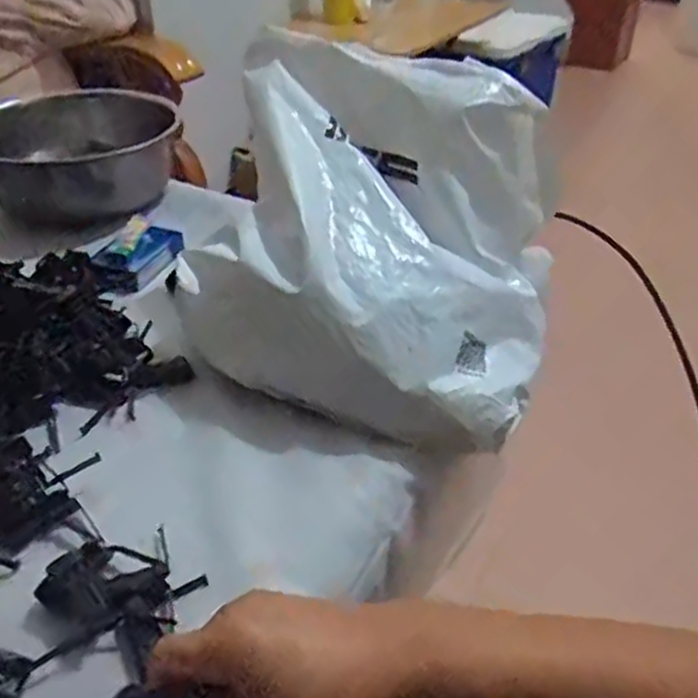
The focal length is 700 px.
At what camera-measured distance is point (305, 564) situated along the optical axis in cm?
43.6

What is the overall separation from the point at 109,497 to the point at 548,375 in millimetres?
598

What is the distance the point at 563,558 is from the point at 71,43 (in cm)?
140.0

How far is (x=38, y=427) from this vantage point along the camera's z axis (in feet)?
1.693

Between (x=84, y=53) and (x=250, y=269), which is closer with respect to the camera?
(x=250, y=269)

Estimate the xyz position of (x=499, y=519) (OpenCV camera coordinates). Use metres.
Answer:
(0.227, 0.257, 1.059)

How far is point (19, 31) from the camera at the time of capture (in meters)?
1.534

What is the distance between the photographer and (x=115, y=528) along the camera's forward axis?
1.454 feet

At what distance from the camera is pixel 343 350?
49.1 cm

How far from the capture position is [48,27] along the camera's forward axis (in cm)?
151.9

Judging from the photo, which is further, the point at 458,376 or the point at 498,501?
the point at 498,501

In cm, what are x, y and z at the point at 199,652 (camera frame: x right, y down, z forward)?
(-6.4, 13.1, 30.3)

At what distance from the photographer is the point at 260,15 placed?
1868 mm

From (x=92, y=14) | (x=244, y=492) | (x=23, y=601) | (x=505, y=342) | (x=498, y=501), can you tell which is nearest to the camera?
(x=23, y=601)

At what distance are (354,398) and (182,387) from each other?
0.145 meters

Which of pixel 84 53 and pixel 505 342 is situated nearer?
pixel 505 342

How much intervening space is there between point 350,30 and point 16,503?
1826 millimetres

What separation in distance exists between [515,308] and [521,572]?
66.7 centimetres

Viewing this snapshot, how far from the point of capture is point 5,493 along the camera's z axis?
449mm

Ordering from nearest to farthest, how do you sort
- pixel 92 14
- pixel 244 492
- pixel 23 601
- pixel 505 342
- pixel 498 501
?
1. pixel 23 601
2. pixel 244 492
3. pixel 505 342
4. pixel 498 501
5. pixel 92 14

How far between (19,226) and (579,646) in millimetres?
703

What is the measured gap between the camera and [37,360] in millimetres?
533

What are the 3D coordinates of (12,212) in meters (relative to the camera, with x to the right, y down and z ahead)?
(-0.367, -0.148, 0.768)
